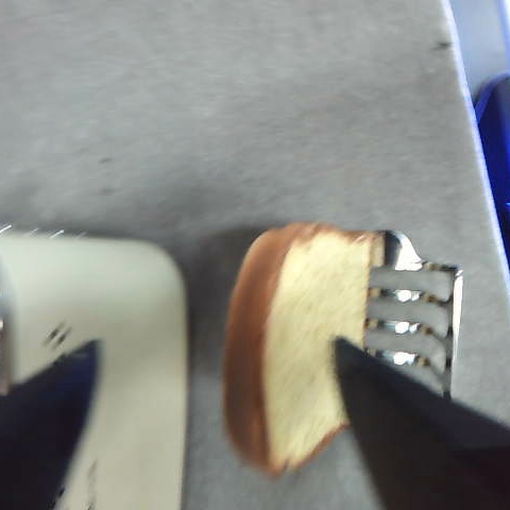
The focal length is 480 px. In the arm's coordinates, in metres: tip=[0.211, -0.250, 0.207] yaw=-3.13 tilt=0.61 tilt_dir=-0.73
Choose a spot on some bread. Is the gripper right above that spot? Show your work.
Bread: pixel (303, 352)
Going straight down, the gripper lands at: (215, 353)
Offset right in the picture ~ -0.004 m
Offset up in the picture ~ -0.014 m
Picture right, in the arm's axes = (cos(yaw), sin(yaw)) = (cos(-3.13), sin(-3.13)) = (-1.000, -0.012)
Picture up, in the arm's axes = (-sin(yaw), cos(yaw)) = (0.012, -1.000)
Move = offset right * picture right + offset up * picture up = -0.004 * (-1.000, -0.012) + (-0.014) * (0.012, -1.000) = (0.004, 0.014) m
New position = tip + move = (0.211, -0.250) + (0.004, 0.014) = (0.215, -0.236) m
Distance to move = sqrt(0.004**2 + 0.014**2) = 0.015 m
Lined up (within 0.02 m)? 0.015 < 0.02, so yes
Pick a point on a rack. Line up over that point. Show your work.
Rack: pixel (414, 308)
Going straight down, the gripper lands at: (215, 353)
Offset right in the picture ~ 0.034 m
Offset up in the picture ~ 0.001 m
Picture right, in the arm's axes = (cos(yaw), sin(yaw)) = (cos(-3.13), sin(-3.13)) = (-1.000, -0.012)
Picture up, in the arm's axes = (-sin(yaw), cos(yaw)) = (0.012, -1.000)
Move = offset right * picture right + offset up * picture up = 0.034 * (-1.000, -0.012) + 0.001 * (0.012, -1.000) = (-0.034, -0.001) m
New position = tip + move = (0.211, -0.250) + (-0.034, -0.001) = (0.177, -0.251) m
Distance to move = sqrt((-0.034)**2 + (-0.001)**2) = 0.034 m
Lined up before the move (within 0.02 m)? 0.034 >= 0.02, so no
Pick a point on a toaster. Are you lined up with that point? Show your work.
Toaster: pixel (103, 320)
Going straight down, the gripper lands at: (215, 353)
Offset right in the picture ~ -0.103 m
Offset up in the picture ~ -0.002 m
Picture right, in the arm's axes = (cos(yaw), sin(yaw)) = (cos(-3.13), sin(-3.13)) = (-1.000, -0.012)
Picture up, in the arm's axes = (-sin(yaw), cos(yaw)) = (0.012, -1.000)
Move = offset right * picture right + offset up * picture up = -0.103 * (-1.000, -0.012) + (-0.002) * (0.012, -1.000) = (0.103, 0.003) m
New position = tip + move = (0.211, -0.250) + (0.103, 0.003) = (0.314, -0.247) m
Distance to move = sqrt(0.103**2 + 0.003**2) = 0.103 m
Lined up (within 0.02 m)? 0.103 >= 0.02, so no
